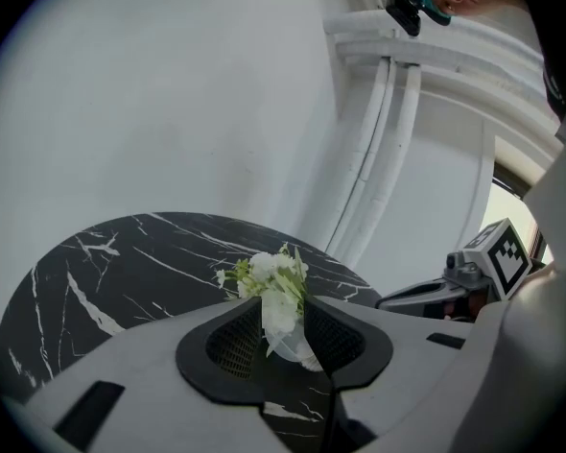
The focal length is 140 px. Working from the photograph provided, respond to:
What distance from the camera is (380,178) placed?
0.62 m

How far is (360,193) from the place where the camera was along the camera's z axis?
0.69 metres

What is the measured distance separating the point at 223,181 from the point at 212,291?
43.7 cm

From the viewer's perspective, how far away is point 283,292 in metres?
0.17

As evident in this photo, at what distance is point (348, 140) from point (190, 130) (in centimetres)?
93.9

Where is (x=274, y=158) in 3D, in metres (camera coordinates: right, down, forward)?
(-0.039, -0.329, 0.665)

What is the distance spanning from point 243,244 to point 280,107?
0.62 m

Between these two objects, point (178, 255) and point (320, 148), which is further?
point (320, 148)

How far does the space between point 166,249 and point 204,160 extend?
0.34 m

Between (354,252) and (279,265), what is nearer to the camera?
(279,265)

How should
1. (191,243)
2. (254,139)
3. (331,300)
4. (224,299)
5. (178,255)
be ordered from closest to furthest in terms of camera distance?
(331,300) → (224,299) → (178,255) → (191,243) → (254,139)

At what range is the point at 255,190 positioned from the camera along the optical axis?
661 millimetres

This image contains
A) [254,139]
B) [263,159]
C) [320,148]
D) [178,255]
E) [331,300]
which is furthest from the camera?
[320,148]

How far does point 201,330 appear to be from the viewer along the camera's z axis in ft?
0.20

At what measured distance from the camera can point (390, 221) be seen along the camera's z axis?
724mm

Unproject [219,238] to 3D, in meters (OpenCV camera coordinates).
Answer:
(-0.178, 0.034, 0.385)

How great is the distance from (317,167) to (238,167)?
60.7 centimetres

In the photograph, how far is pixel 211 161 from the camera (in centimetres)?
46.1

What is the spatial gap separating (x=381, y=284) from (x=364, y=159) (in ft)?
2.40

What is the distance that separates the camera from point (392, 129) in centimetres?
57.1

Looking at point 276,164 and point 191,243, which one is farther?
point 276,164

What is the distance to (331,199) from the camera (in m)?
0.81

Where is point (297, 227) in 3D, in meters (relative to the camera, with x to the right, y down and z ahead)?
(0.111, 0.011, 1.074)
